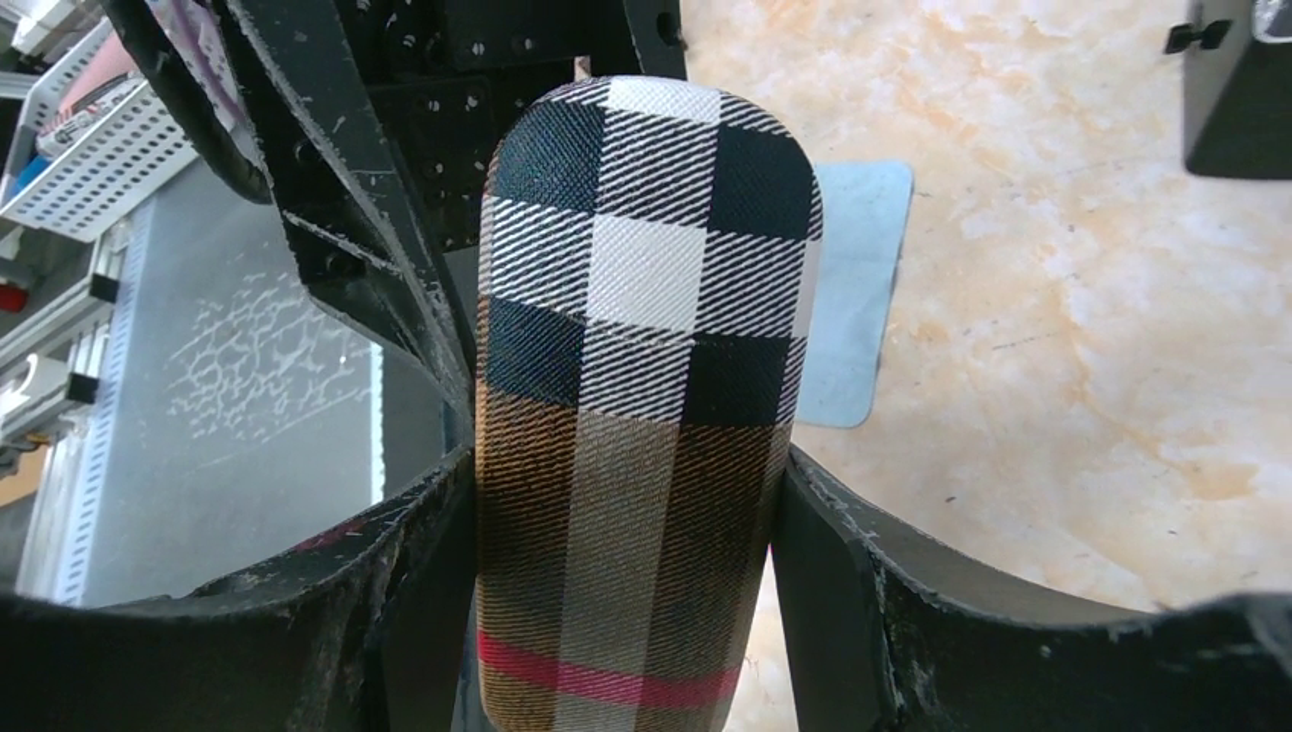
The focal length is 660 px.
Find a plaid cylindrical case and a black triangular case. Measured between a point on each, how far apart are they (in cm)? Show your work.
Plaid cylindrical case: pixel (640, 382), depth ≈ 11.1 cm
Black triangular case: pixel (1242, 93), depth ≈ 22.6 cm
Difference in the image plane ≈ 22.9 cm
Depth difference = 22.6 − 11.1 = 11.5 cm
Total distance = √(difference in the image plane² + depth difference²) = √(22.9² + 11.5²) = 25.6 cm
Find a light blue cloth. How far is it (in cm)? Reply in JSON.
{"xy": [863, 288], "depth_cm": 31.5}
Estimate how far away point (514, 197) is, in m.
0.11
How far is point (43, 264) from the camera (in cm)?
310.5
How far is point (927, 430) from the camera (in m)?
0.28
